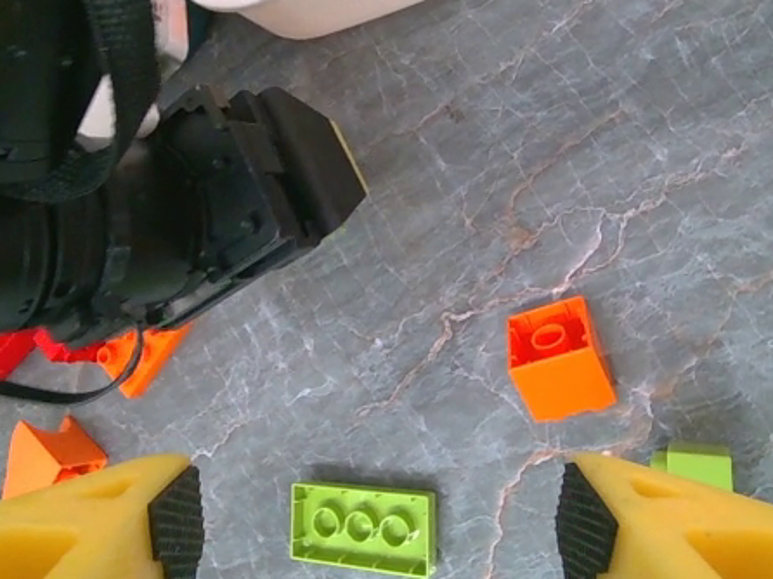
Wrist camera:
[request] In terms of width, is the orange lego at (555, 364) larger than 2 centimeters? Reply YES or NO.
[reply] YES.
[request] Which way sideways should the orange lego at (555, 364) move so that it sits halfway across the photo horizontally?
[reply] Left.
